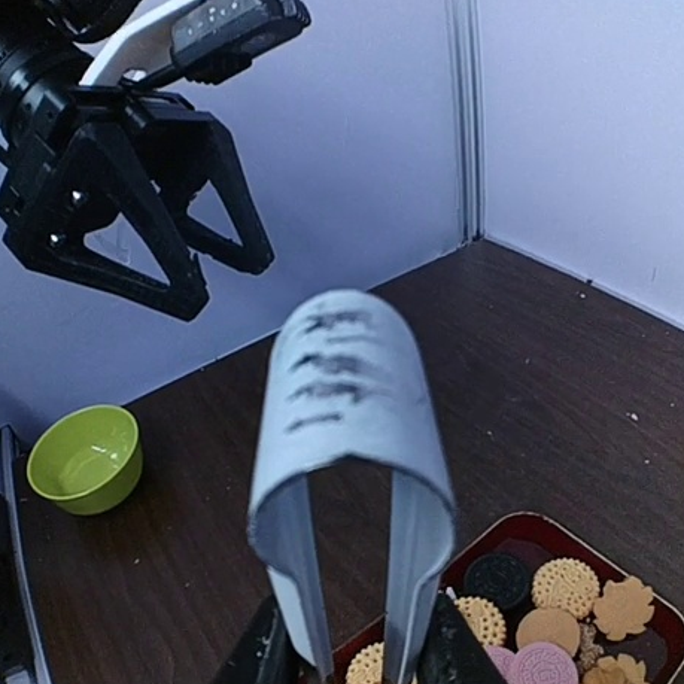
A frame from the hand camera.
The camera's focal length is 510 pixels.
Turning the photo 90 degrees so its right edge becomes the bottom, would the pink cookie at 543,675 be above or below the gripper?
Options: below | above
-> below
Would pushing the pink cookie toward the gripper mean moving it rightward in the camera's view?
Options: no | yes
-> no
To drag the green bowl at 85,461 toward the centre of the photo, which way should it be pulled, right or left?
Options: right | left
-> right
